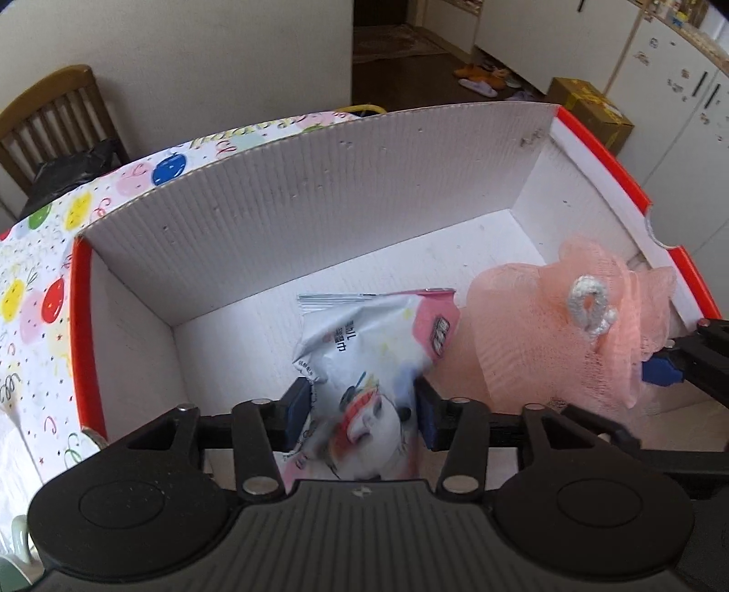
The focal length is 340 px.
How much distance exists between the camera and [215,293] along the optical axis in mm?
186

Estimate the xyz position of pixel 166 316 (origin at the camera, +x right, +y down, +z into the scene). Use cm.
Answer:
(-11.7, 0.8, 18.0)

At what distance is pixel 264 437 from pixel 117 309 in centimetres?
10.3

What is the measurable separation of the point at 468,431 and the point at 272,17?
0.995 metres

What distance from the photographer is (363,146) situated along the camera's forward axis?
0.144 meters

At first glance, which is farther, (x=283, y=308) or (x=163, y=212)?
(x=283, y=308)

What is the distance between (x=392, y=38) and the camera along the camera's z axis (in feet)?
6.112

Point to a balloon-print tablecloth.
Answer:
(37, 283)

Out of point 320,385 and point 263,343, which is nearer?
point 320,385

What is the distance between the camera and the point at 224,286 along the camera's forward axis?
0.604 ft

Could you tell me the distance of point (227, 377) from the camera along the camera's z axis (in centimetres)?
18.4

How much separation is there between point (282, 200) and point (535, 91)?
204.5cm

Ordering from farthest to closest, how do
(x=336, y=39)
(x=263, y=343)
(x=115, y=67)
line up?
1. (x=336, y=39)
2. (x=115, y=67)
3. (x=263, y=343)

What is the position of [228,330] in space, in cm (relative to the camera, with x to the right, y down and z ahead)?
(-8.1, 1.7, 19.6)

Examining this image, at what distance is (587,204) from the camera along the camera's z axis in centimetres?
16.6

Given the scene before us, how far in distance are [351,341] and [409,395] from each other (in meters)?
0.032

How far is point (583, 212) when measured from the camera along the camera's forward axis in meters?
0.172

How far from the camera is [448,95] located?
5.057 ft

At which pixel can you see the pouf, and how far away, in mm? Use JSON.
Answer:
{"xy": [547, 337], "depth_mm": 122}
